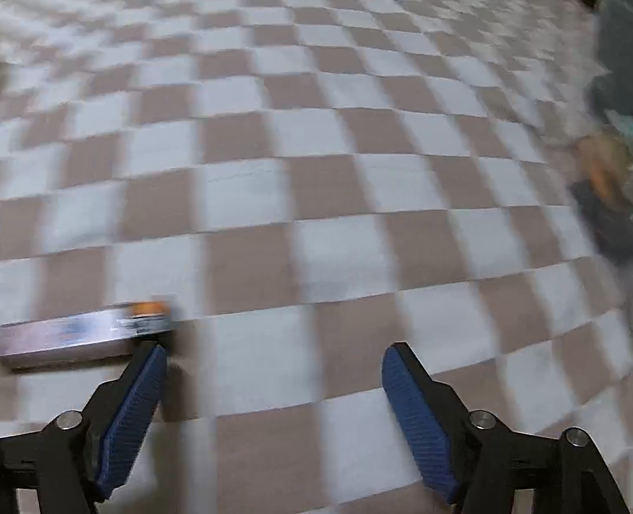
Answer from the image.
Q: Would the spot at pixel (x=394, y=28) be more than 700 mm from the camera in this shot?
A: no
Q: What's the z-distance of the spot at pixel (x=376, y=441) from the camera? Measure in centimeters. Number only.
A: 11.5
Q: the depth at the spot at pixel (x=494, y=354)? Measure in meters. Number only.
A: 0.138
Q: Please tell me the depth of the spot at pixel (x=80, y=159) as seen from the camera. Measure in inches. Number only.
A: 6.2
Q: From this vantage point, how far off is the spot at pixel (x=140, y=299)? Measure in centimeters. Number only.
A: 12.9
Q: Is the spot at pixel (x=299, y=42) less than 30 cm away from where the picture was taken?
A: yes
